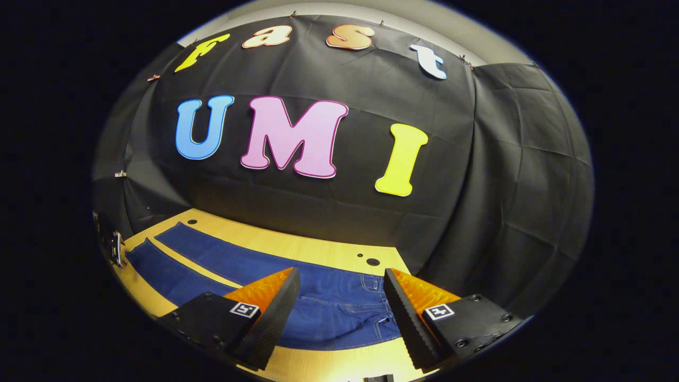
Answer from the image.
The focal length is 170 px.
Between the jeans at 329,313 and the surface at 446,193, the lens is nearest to the jeans at 329,313.
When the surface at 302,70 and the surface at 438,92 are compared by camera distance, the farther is the surface at 438,92.
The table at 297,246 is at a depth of 0.61 m.
